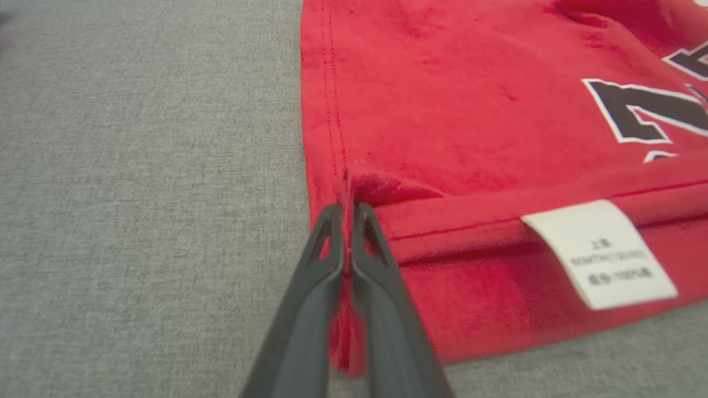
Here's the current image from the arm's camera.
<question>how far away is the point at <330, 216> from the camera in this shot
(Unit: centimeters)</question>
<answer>It's roughly 9.6 cm from the lens.</answer>
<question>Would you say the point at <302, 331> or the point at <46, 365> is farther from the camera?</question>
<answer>The point at <46, 365> is more distant.</answer>
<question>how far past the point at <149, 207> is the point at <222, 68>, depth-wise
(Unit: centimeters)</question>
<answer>5.4 cm more distance.</answer>
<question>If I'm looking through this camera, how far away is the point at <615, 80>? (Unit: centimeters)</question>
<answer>That's 19.0 cm.</answer>
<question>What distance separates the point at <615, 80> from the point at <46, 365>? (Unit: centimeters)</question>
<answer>27.8 cm</answer>
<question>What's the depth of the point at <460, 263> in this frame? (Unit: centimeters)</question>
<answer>Close to 12.5 cm.</answer>
